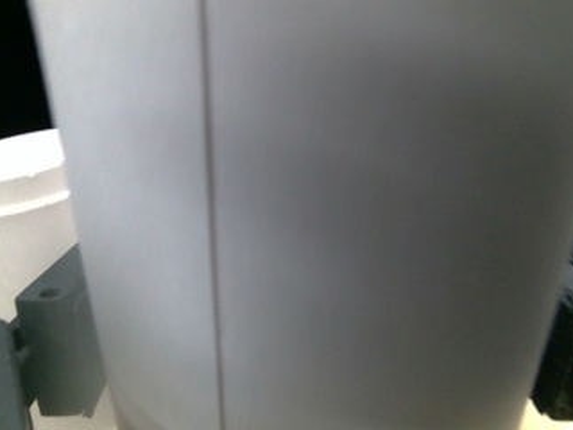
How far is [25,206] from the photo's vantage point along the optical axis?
12.1 centimetres

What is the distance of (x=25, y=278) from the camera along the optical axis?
12.6cm

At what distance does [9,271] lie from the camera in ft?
0.407

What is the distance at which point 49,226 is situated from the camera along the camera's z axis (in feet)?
0.410

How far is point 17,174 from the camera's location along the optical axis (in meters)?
0.121

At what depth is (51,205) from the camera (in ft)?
0.406

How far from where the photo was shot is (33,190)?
122mm

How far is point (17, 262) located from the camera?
0.406 ft
